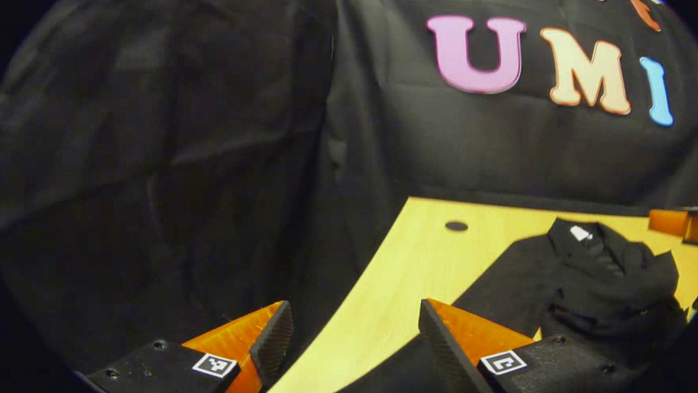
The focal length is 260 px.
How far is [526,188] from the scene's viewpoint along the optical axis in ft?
2.15

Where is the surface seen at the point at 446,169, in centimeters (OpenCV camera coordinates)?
(30.7, -9.4, 75.4)

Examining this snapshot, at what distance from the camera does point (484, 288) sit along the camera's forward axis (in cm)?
30.5

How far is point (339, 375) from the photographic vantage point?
198 mm

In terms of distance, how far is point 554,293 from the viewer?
251 millimetres

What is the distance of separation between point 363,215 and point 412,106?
45.0cm

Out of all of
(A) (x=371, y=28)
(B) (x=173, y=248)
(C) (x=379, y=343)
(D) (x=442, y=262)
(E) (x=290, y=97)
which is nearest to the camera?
(C) (x=379, y=343)

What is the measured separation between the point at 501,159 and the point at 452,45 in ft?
1.39

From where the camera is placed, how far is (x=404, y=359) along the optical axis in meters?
0.21

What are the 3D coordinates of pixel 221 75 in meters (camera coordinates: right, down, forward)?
(-0.204, -0.214, 0.321)

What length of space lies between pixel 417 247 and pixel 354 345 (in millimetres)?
241

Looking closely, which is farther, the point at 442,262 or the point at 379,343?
the point at 442,262

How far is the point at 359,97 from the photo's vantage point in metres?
0.76

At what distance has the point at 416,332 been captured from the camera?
0.25 m

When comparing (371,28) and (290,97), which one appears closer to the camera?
(290,97)

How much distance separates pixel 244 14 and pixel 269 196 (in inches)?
16.31

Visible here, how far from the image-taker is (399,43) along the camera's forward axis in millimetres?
649

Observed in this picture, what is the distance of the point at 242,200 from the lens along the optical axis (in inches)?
16.40

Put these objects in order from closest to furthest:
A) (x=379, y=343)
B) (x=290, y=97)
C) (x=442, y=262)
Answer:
1. (x=379, y=343)
2. (x=442, y=262)
3. (x=290, y=97)

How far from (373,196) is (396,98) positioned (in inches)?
15.14

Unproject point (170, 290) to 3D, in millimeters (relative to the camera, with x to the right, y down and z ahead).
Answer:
(-249, 152, 265)

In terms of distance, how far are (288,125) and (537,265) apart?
581mm
